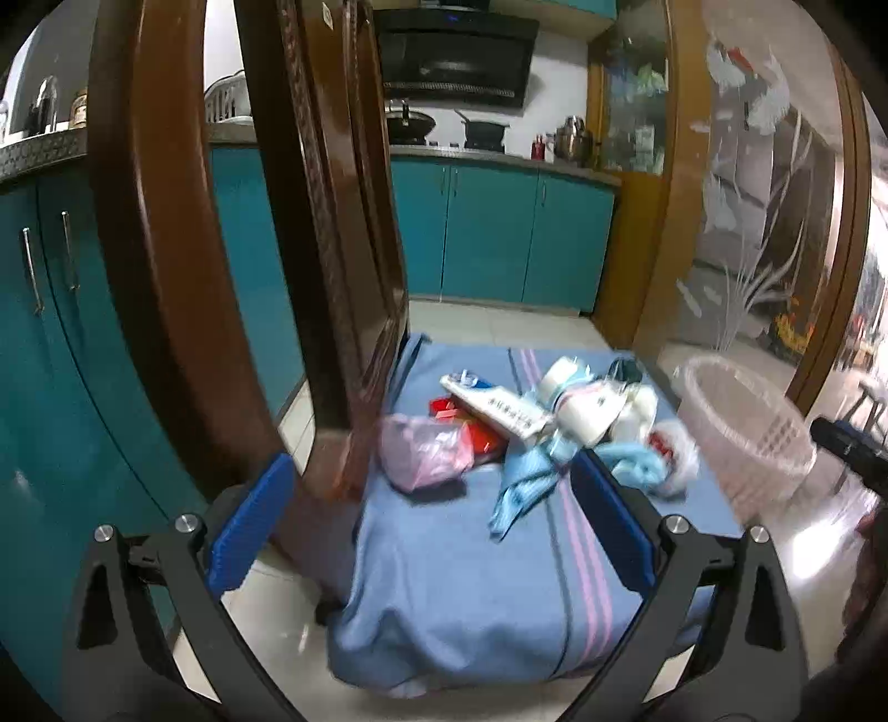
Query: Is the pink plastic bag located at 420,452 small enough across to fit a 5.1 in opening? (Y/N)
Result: Y
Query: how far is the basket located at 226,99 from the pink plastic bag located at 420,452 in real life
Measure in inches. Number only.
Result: 36.4
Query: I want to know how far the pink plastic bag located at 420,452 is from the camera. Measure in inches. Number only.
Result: 10.9
